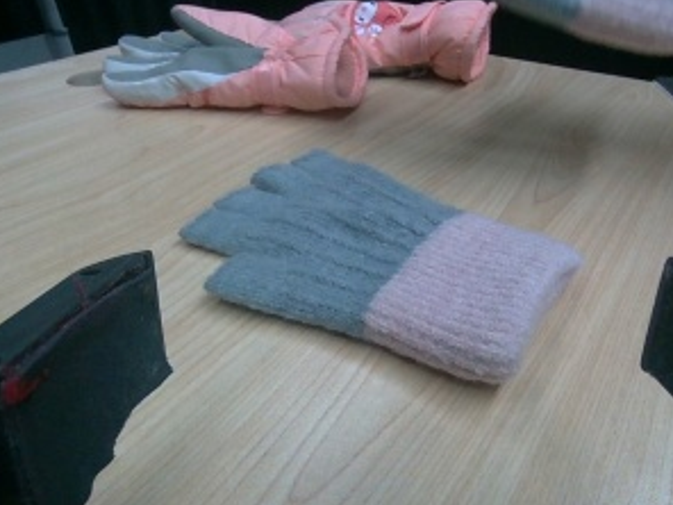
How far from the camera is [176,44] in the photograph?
15.69 inches

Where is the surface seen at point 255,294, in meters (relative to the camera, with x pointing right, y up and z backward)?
(-0.030, -0.016, -0.184)

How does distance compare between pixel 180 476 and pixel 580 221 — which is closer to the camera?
pixel 180 476

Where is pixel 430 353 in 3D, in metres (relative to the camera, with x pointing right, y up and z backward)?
(0.030, -0.033, -0.157)

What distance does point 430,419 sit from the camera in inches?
5.82

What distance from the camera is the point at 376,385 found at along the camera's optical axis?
6.27 inches

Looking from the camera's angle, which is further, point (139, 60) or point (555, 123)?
point (139, 60)

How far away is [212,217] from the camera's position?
0.755 ft

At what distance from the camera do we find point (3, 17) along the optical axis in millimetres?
1391

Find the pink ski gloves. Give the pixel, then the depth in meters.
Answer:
(319, 51), 0.326 meters

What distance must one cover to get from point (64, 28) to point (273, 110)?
1.481 metres

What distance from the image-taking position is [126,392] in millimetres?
84

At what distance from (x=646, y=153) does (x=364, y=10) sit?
0.828ft

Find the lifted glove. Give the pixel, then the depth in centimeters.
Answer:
(603,7), 21.7 centimeters

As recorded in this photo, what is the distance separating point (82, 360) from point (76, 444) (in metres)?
0.012

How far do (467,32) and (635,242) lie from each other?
22.0 centimetres

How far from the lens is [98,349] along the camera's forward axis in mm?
76

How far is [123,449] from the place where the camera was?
145 mm

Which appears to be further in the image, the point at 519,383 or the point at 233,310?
the point at 233,310
